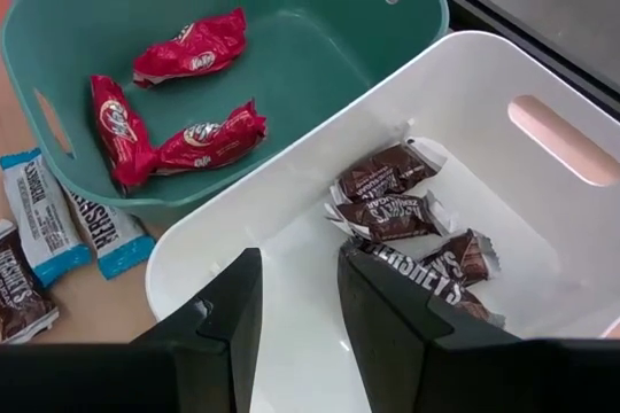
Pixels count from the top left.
<question>Where would you grab the teal basket at pixel (x=45, y=126), its right or left side, to pull it out toward the nearest side edge of the image?</question>
<answer>left</answer>
<question>Swinging the camera left or right would put the white basket at pixel (x=551, y=172) farther from the centre of view. Which is it?</question>
<answer>left</answer>
